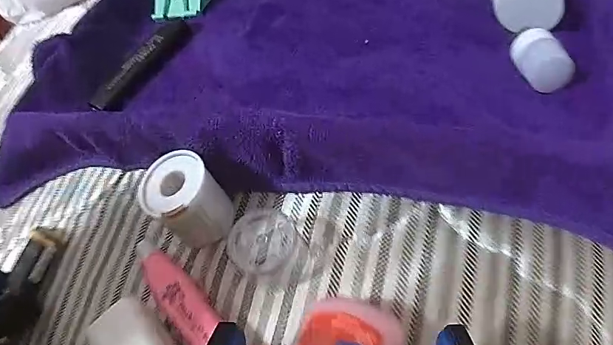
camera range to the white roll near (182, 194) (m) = 0.162
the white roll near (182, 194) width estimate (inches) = 1.0
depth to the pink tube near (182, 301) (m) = 0.160
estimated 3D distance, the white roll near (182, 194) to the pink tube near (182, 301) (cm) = 4.0
